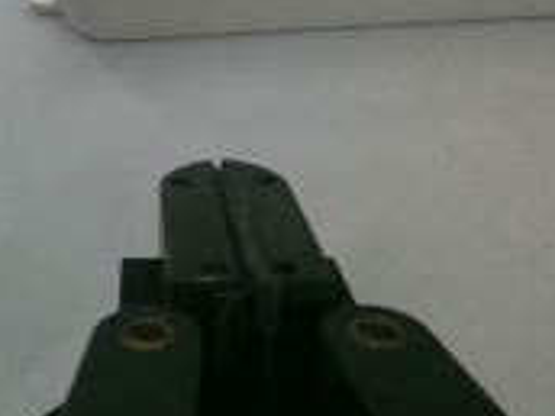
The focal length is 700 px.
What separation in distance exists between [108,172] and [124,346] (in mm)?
107

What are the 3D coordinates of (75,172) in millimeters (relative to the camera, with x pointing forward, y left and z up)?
(169, 50, 9)

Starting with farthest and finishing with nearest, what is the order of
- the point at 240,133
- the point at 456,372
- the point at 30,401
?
the point at 240,133 → the point at 30,401 → the point at 456,372

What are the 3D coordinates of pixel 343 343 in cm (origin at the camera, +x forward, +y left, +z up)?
(7.3, -0.6, -1.4)

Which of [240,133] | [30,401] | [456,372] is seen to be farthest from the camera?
[240,133]

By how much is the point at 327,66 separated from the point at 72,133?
0.07m

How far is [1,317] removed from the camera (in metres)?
0.16

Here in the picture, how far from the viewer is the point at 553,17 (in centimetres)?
20.0

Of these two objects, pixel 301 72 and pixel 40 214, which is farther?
pixel 301 72

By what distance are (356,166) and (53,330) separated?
83 mm

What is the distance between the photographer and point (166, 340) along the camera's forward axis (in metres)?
0.07

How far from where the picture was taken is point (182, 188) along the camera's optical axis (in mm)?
108

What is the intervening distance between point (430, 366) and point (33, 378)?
10.9cm

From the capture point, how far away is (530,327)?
0.560 feet

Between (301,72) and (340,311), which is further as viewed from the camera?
(301,72)

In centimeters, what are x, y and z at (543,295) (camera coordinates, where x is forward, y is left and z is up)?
(17.4, -6.0, -2.0)

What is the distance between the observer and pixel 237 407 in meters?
0.08

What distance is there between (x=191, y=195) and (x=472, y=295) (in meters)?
0.09

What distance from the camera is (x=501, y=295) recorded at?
172 mm

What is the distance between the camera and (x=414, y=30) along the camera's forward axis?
0.636ft

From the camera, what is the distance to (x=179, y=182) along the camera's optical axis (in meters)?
0.11

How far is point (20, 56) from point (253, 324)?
12.9 cm
